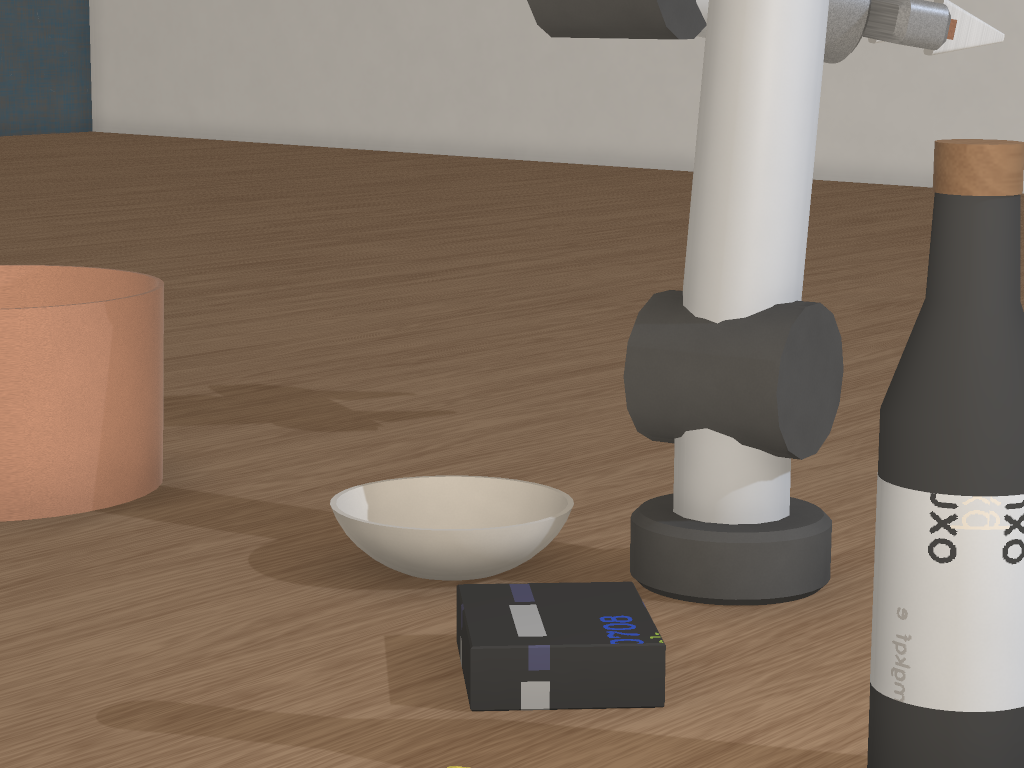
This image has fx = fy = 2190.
Operator: Give the depth of the point at (564, 553) relative to the camera. Report lengths in cm. Leave out the unit.
Robot: 111.3
Operator: Give the depth of the box seen at (559, 647) relative to the camera. Report lengths in cm. Leave out the unit.
Robot: 86.3
Operator: Give the depth of the bowl seen at (451, 512) relative to the camera. Report lengths in cm. Leave out the unit.
Robot: 113.0
Operator: Give the depth of the bottle seen at (955, 487) relative to the camera. Report lengths in cm. Leave out the unit.
Robot: 73.1
Operator: Give the depth of the point at (202, 28) relative to the camera. Report lengths in cm. Leave out the unit.
Robot: 431.0
Operator: Give the depth of the point at (582, 207) relative to the camera. Report lengths in cm. Leave out the unit.
Robot: 296.6
Operator: Let me know the depth of the point at (636, 695). Report lengths in cm. Leave out the unit.
Robot: 86.9
Operator: How far from the bottle seen at (955, 487) is the point at (582, 207) in cm? Leave out the unit.
Robot: 225.2
